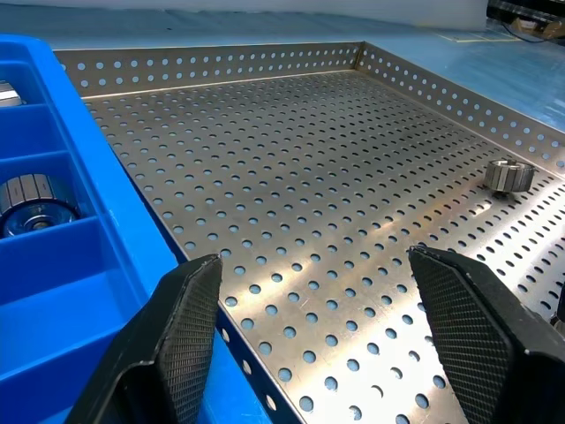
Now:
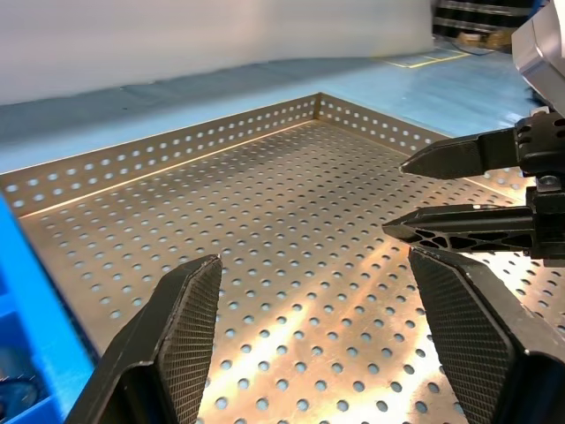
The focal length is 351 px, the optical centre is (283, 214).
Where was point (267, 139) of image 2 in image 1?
[305, 77]
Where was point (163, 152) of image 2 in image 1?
[204, 66]
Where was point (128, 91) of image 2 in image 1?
[173, 14]
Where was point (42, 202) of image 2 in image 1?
[86, 89]
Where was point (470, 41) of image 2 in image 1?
[524, 28]
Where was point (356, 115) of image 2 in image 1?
[397, 68]
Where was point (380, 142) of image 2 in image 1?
[417, 99]
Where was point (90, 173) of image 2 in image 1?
[134, 71]
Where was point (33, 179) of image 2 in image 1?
[82, 63]
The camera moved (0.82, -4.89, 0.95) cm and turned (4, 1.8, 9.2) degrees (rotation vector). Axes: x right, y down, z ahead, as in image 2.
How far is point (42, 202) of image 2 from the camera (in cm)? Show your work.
Same point in image 1: (86, 89)
Lens distortion: small
Without the rotation = (86, 89) rotated by (-4, -1.8, -9.2) degrees = (60, 147)
Parallax in y = 147 − 202 = -55 px
Pixels from centre = 147 − 214 = -67 px
Depth = (focal length × move down − pixels from centre × move ahead) / parallax = (351 × (-4.89) − (-67) × 0.95) / (-55) = (-1716.39 − (-63.65)) / (-55) = -1652.74 / (-55) = 30.0 cm
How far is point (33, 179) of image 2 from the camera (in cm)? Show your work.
Same point in image 1: (82, 63)
Lens distortion: small
Without the rotation = (82, 63) rotated by (-4, -1.8, -9.2) degrees = (52, 123)
Parallax in y = 123 − 179 = -56 px
Pixels from centre = 123 − 214 = -91 px
Depth = (focal length × move down − pixels from centre × move ahead) / parallax = (351 × (-4.89) − (-91) × 0.95) / (-56) = (-1716.39 − (-86.45)) / (-56) = -1629.94 / (-56) = 29.1 cm
